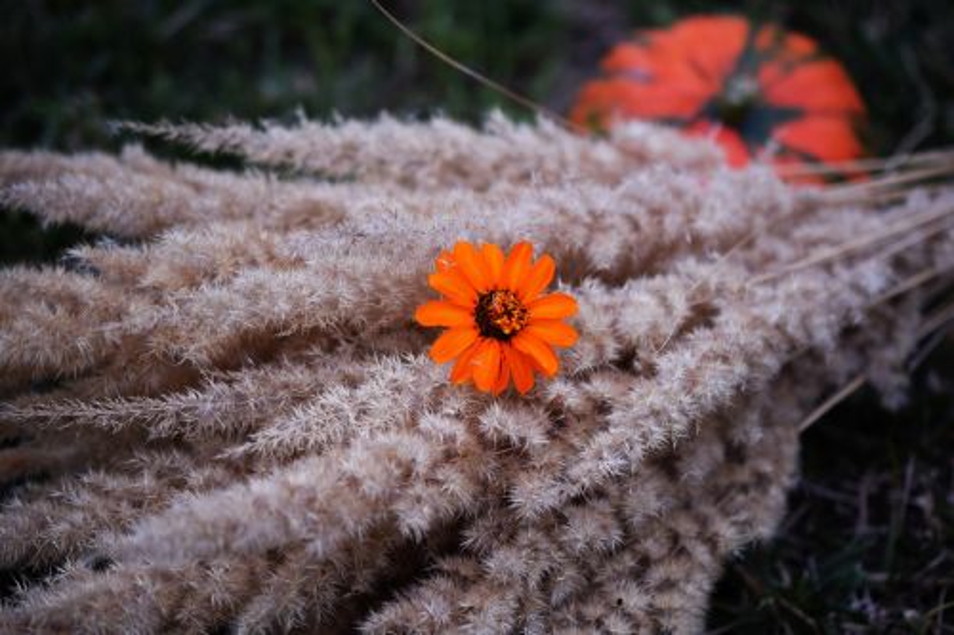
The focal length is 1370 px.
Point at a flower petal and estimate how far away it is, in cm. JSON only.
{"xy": [443, 315], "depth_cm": 45.6}
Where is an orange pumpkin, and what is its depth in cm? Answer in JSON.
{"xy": [731, 92], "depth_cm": 70.9}
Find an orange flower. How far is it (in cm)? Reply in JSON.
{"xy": [497, 315], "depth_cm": 45.9}
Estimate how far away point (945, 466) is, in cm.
62.4
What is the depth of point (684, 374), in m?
0.457
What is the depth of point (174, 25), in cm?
81.3
